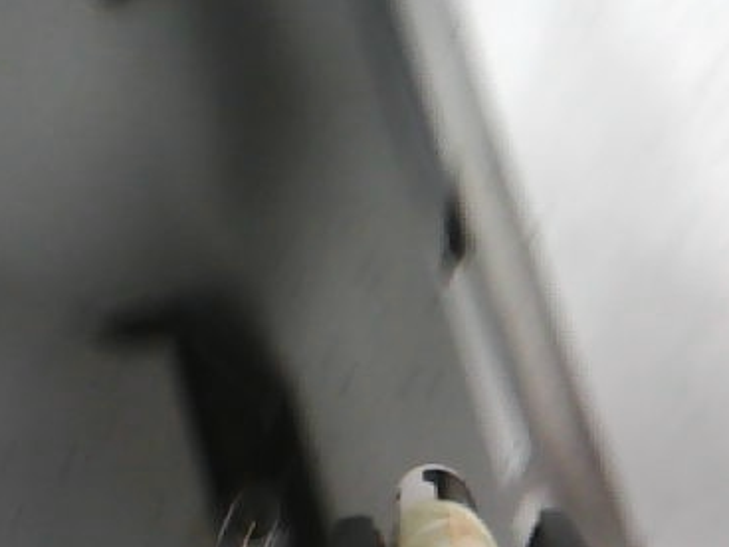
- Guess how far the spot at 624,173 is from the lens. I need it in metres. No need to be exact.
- Somewhere near 0.27 metres.
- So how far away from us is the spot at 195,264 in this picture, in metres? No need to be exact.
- Somewhere near 1.05 metres.
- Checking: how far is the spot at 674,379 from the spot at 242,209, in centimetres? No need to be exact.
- Looks like 84 centimetres.
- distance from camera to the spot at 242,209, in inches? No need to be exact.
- Close to 42 inches.
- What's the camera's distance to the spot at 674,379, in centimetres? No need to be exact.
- Roughly 26 centimetres.
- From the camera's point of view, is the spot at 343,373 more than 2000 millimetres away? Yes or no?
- No
